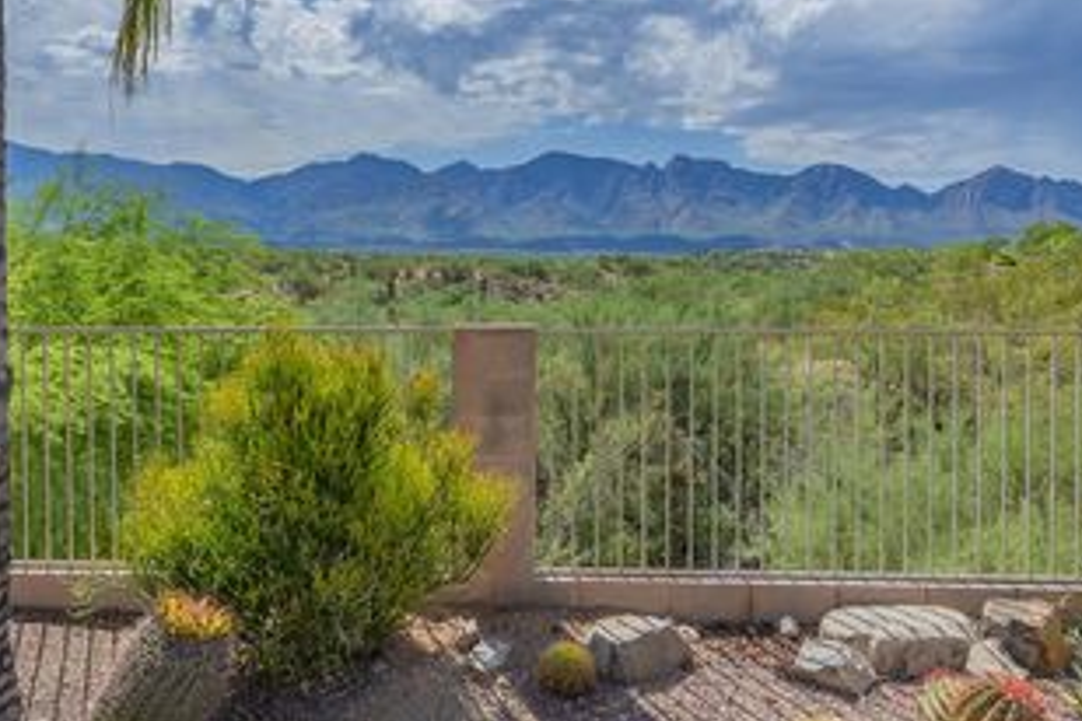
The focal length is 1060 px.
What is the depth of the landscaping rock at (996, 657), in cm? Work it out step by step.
Endpoints: (965, 671), (1028, 671)
Real span: about 32.2 cm
Span in pixels = 1028 - 965 = 63 px
Distance = focal length * real span / span in pixels = 1060 * 32.2 / 63 = 541.8 cm
